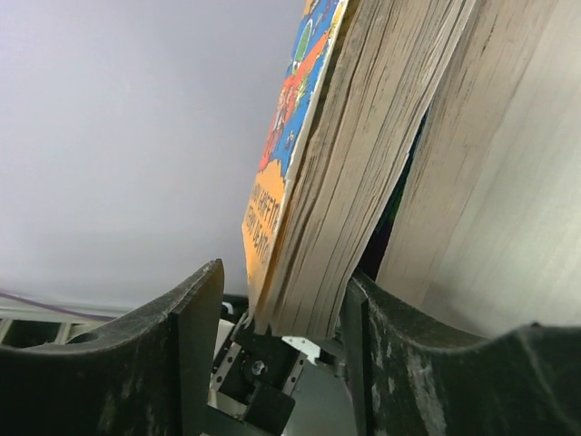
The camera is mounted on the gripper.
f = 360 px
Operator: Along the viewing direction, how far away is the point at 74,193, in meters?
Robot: approximately 0.629 m
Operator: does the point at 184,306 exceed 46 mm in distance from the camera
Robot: yes
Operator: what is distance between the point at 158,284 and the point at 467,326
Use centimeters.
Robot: approximately 75.9 cm
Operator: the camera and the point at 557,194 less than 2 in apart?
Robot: no
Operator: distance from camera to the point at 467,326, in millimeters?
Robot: approximately 121 mm
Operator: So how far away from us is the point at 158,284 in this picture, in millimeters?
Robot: approximately 782 mm
